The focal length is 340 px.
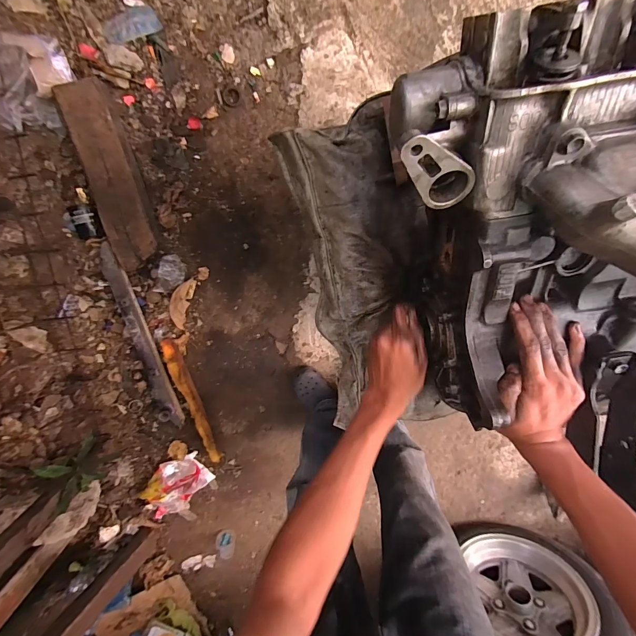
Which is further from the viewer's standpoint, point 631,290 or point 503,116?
point 631,290

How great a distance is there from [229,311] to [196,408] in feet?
0.995

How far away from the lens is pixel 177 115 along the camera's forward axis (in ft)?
3.029

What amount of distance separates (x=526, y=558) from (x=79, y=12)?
1.887 m

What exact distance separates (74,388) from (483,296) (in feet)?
3.393

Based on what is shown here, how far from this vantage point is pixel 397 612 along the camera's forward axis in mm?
486

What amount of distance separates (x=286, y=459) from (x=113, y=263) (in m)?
0.819

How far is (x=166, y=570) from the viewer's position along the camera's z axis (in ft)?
3.781

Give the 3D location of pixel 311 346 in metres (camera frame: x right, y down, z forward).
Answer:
(-0.022, 0.091, 1.099)

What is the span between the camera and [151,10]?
2.784ft

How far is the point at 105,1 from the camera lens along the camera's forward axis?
83.2cm

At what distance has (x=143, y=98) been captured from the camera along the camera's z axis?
2.924 ft

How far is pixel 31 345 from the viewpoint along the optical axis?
0.875 m

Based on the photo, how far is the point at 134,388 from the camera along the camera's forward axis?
100.3 centimetres

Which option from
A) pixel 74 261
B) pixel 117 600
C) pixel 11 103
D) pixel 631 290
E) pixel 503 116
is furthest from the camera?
pixel 117 600

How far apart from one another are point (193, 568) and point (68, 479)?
67.0 centimetres

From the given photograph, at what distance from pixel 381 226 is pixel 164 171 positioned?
29.57 inches

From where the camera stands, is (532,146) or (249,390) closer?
(532,146)

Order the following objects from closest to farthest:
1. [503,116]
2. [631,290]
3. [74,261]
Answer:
1. [503,116]
2. [631,290]
3. [74,261]

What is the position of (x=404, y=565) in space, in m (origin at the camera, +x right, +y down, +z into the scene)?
(0.137, 0.390, 0.544)

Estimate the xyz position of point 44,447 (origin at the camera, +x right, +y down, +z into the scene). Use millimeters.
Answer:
(-677, 319, 844)

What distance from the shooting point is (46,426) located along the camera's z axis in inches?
33.86

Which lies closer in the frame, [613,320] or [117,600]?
[613,320]
